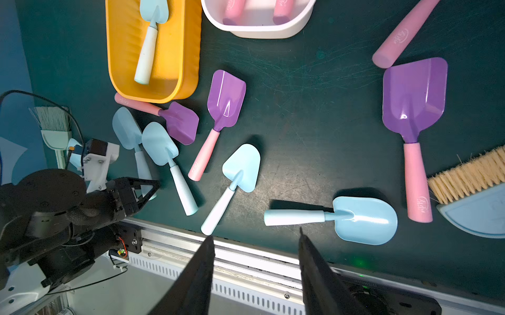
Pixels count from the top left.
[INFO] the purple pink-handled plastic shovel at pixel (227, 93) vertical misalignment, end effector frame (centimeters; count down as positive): -3
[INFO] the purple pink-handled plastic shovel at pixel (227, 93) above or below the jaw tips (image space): above
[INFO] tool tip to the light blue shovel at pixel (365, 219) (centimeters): 26
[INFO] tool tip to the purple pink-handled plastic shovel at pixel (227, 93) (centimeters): 27
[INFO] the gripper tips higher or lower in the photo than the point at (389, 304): higher
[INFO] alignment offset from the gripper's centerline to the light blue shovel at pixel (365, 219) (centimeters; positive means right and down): 18, 13
